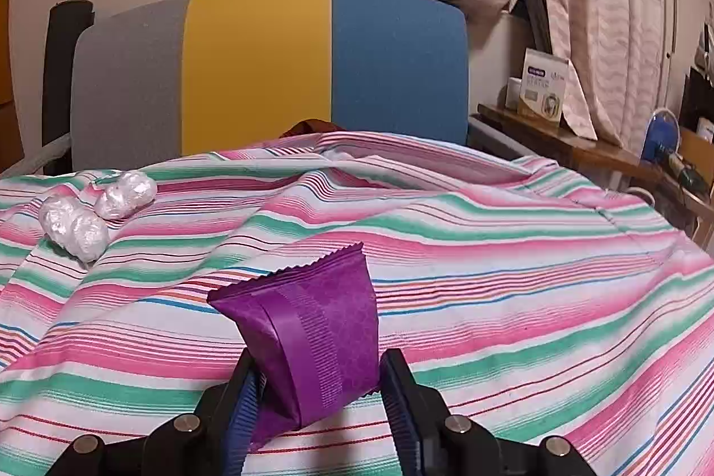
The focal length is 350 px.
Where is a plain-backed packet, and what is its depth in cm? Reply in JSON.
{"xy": [311, 327], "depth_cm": 9.5}
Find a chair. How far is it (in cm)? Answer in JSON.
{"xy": [266, 67], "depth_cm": 74.0}
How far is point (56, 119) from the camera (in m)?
0.804
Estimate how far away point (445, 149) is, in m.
0.437
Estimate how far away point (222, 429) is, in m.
0.074
